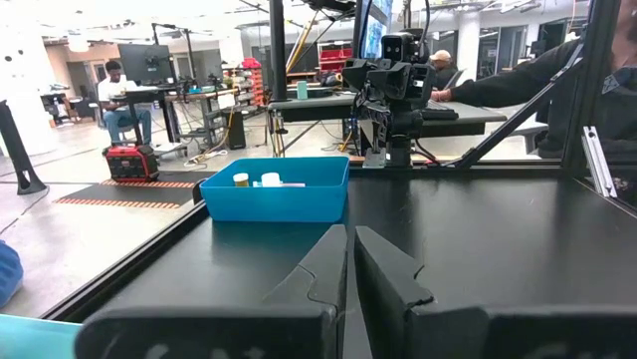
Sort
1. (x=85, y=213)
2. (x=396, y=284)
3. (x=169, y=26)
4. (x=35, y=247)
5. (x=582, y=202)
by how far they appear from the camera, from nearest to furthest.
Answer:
(x=396, y=284), (x=582, y=202), (x=35, y=247), (x=85, y=213), (x=169, y=26)

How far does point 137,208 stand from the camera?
2314 millimetres

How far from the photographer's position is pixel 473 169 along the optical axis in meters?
0.582

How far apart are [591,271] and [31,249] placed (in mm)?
2615

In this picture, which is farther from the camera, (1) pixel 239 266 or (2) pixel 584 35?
(2) pixel 584 35

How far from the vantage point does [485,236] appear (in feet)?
1.258

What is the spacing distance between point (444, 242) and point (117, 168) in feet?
10.385

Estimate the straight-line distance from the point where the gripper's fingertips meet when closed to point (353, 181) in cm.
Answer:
45.5

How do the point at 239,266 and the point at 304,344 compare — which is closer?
the point at 304,344

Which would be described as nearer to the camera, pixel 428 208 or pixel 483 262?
pixel 483 262

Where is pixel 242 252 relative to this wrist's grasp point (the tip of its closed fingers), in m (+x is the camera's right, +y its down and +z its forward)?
(-0.109, 0.068, 0.293)

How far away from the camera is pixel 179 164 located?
3.095 meters

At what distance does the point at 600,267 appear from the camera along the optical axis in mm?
321

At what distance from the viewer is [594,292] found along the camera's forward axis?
0.294m

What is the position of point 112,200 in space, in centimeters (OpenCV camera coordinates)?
(-161.7, 14.2, 248.2)

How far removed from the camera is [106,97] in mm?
2910

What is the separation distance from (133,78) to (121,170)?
829 millimetres

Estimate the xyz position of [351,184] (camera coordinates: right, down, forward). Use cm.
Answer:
(5.2, 0.4, 54.8)

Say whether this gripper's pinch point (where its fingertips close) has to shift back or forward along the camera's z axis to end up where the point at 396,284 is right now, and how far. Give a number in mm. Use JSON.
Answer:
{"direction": "back", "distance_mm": 44}

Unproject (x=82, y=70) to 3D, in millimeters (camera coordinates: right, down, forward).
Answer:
(-2912, -1364, 3880)

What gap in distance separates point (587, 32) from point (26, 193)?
147.98 inches

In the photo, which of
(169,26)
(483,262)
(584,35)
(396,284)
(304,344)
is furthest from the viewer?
(169,26)

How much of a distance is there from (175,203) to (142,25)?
253.5 cm

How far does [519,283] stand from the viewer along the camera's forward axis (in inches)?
12.26

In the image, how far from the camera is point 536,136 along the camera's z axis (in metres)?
0.687

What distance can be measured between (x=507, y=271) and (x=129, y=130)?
11.454 ft

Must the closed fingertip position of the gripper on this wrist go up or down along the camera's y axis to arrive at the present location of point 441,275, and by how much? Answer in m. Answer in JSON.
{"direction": "down", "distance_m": 0.077}
